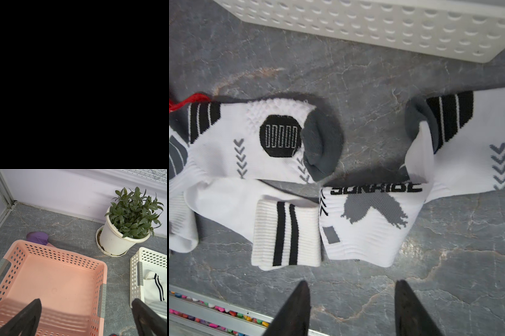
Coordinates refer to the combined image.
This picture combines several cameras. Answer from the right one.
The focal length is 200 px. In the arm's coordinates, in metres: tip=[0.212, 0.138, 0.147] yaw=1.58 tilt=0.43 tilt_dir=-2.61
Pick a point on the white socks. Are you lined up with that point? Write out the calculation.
White socks: at (372, 227)
Spot straight below the gripper: (374, 226)
Gap right in the image ~ -0.002 m
Gap up in the image ~ -0.002 m
Image right, in the arm's axes = (cos(yaw), sin(yaw)) = (cos(1.58), sin(1.58)) = (-0.009, 1.000)
Image up, in the arm's axes = (-sin(yaw), cos(yaw)) = (-1.000, -0.009)
Move = gap right * image right + gap up * image up = -0.002 * (-0.009, 1.000) + (-0.002) * (-1.000, -0.009) = (0.002, -0.002) m
Target = tip + move = (0.212, 0.138) + (0.002, -0.002) = (0.214, 0.136) m
Length of the move = sqrt(0.002**2 + (-0.002)**2) = 0.003 m
Lined up (within 0.02 m)? 0.003 < 0.02, so yes
